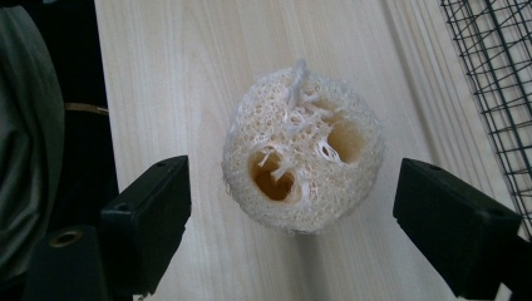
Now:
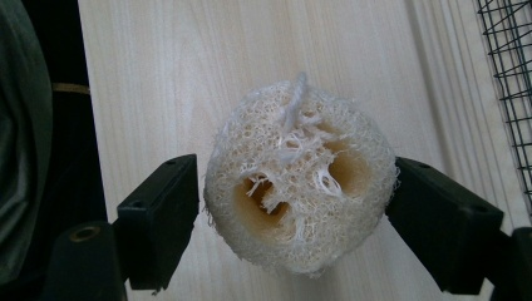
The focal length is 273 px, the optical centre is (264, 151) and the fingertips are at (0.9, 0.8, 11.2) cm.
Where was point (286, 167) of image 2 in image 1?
[292, 138]
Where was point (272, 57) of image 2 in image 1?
[272, 66]
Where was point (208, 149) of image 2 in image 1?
[217, 150]
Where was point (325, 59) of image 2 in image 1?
[319, 66]
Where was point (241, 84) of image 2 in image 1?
[244, 89]
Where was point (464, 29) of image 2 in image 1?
[437, 37]
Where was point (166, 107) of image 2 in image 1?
[177, 113]
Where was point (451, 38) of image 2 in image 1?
[426, 44]
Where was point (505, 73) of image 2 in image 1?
[474, 70]
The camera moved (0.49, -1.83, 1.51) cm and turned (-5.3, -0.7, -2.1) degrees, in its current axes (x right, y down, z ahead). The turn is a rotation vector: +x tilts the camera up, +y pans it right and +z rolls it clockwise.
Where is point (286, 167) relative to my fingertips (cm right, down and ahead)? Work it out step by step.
Match in image 1: (292, 138)
Lens distortion: small
Without the rotation = (292, 138) rotated by (5.3, 0.7, 2.1) degrees = (297, 114)
Parallax in y = 114 − 167 = -53 px
Pixels from centre = 114 − 151 = -37 px
Depth = (focal length × move down − pixels from centre × move ahead) ÷ parallax = (273 × (-1.83) − (-37) × 1.51) ÷ (-53) = (-499.59 − (-55.87)) ÷ (-53) = -443.72 ÷ (-53) = 8.4 cm
Right of the camera = (x − centre x) × depth ÷ focal length = (286 − 264) × 8.4 ÷ 273 = 0.7 cm
Down from the camera = (y − centre y) × depth ÷ focal length = (167 − 151) × 8.4 ÷ 273 = 0.5 cm
Offset = (right, down, depth) − fingertips = (0.7, 0.5, 8.4) − (0.9, 0.8, 11.2) = (-0.2, -0.3, -2.8) cm
If I closed now, would that point be between the fingertips? maybe
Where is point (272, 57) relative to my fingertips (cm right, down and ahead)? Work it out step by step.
Match in image 1: (272, 66)
Lens distortion: small
Without the rotation = (272, 66) rotated by (5.3, 0.7, 2.1) degrees = (279, 38)
Parallax in y = 38 − 57 = -19 px
Pixels from centre = 38 − 151 = -113 px
Depth = (focal length × move down − pixels from centre × move ahead) ÷ parallax = (273 × (-1.83) − (-113) × 1.51) ÷ (-19) = (-499.59 − (-170.63)) ÷ (-19) = -328.96 ÷ (-19) = 17.3 cm
Right of the camera = (x − centre x) × depth ÷ focal length = (272 − 264) × 17.3 ÷ 273 = 0.5 cm
Down from the camera = (y − centre y) × depth ÷ focal length = (57 − 151) × 17.3 ÷ 273 = -6.0 cm
Offset = (right, down, depth) − fingertips = (0.5, -6.0, 17.3) − (0.9, 0.8, 11.2) = (-0.4, -6.8, 6.1) cm
If I closed now, would that point be between the fingertips? no
